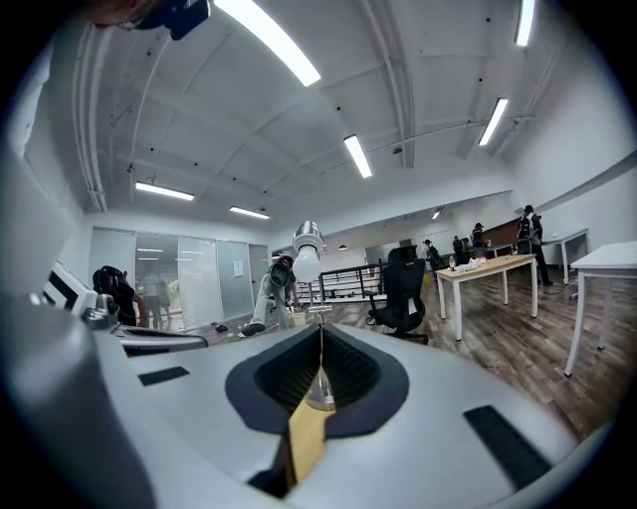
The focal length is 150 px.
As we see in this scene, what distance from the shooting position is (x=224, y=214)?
4.291 m

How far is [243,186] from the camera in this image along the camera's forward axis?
12.695 feet

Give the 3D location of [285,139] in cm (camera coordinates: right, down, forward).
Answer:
(-73.1, -230.7, 267.5)

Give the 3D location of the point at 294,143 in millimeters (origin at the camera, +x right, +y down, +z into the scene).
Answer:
(-564, -2302, 2820)

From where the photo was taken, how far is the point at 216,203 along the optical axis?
4.061m

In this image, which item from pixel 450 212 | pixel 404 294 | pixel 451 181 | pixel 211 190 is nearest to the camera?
pixel 404 294

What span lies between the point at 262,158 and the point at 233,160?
68.4 centimetres

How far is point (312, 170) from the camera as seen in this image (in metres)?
3.758

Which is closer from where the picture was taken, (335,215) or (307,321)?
(307,321)

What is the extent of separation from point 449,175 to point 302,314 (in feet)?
15.891

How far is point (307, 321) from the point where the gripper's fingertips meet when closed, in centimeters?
330.2

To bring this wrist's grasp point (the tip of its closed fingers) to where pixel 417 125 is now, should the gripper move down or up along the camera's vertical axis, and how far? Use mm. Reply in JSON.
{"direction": "up", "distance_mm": 2530}

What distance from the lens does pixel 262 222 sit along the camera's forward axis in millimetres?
5585

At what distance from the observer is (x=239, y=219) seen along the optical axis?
4.750 meters

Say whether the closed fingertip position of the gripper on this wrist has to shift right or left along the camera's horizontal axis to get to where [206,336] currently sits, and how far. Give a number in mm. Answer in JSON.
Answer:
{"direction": "left", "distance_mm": 2351}

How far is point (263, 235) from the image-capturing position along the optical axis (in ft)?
18.204

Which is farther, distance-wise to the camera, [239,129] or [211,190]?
[211,190]

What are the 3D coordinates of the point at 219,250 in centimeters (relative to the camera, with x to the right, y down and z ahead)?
(-298.6, 0.2, 396.1)

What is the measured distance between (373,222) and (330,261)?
3489mm

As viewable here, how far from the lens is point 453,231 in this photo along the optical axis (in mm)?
4765

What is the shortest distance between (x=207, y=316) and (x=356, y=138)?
16.667ft

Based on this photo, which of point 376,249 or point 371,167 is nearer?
point 371,167

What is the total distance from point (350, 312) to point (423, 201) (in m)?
3.273

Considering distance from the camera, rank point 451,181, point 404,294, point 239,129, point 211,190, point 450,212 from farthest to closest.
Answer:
1. point 450,212
2. point 211,190
3. point 451,181
4. point 239,129
5. point 404,294

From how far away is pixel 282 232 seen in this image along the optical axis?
558.7cm

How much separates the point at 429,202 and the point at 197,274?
6.256 metres

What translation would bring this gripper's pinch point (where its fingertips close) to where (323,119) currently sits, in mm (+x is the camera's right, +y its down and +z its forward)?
(77, -2481, 2166)
